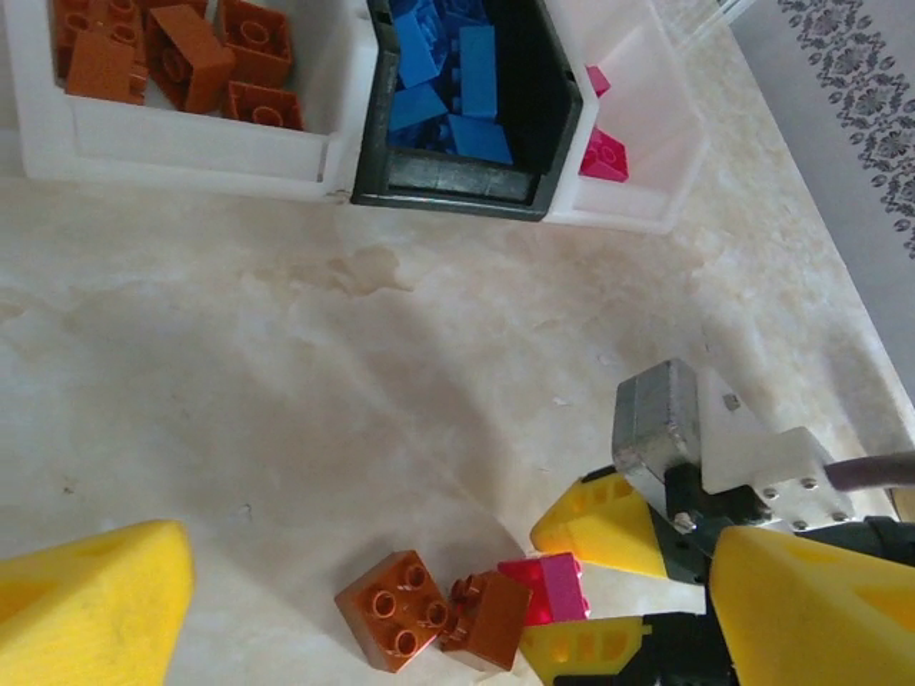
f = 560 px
The planar move that aligns the end effector with the small orange-brown four-stud plastic brick located at [392, 608] is 1 in left and 4 in down.
In the pointing direction, the distance still to close between the jaws and the small orange-brown four-stud plastic brick located at [392, 608] is 3 in.
In its own frame, the gripper should go toward the blue brick located at [478, 100] by 1 in right and 2 in up.
